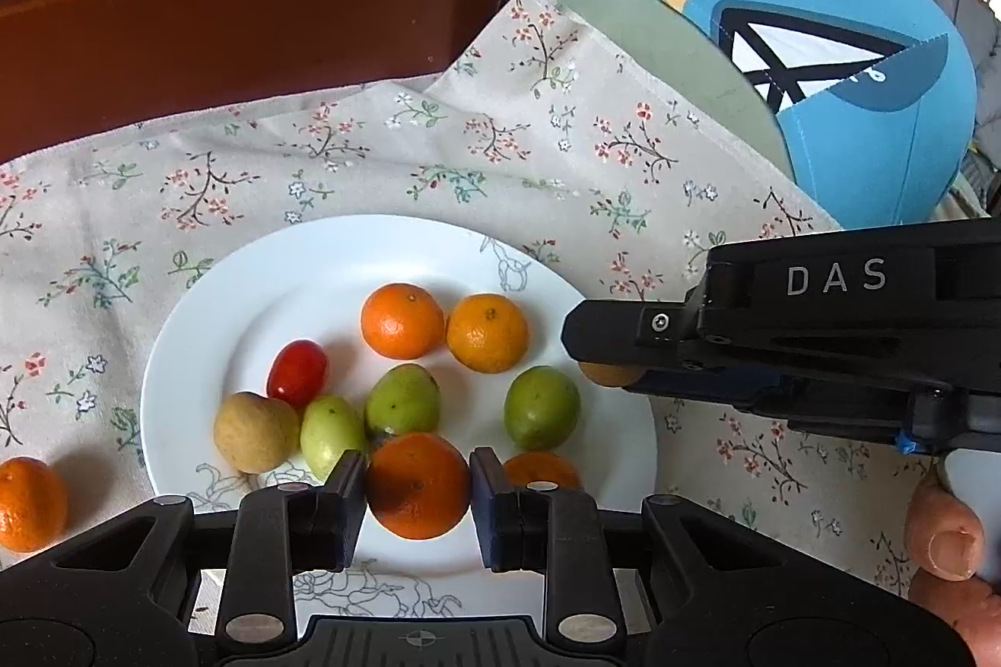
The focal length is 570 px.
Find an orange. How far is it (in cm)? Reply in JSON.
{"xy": [418, 486], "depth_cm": 13.9}
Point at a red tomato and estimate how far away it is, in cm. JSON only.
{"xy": [298, 372], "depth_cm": 20.3}
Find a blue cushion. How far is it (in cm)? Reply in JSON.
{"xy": [802, 52], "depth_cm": 22.7}
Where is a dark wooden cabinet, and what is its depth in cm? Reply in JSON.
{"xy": [179, 30], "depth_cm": 27.0}
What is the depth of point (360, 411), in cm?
21.6
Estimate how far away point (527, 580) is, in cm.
17.6
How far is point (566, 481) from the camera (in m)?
0.18
